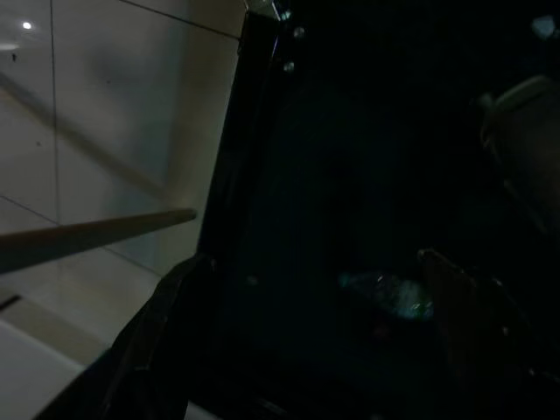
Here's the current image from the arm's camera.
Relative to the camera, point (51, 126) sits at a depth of 81.2 centimetres.
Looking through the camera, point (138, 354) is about 6.8 centimetres away.
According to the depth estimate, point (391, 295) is 64.9 centimetres from the camera.
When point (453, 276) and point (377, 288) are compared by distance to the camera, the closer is point (453, 276).
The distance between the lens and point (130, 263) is 90.5 centimetres.
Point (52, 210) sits 87.9 centimetres from the camera.
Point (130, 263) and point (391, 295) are 63.8 centimetres apart.
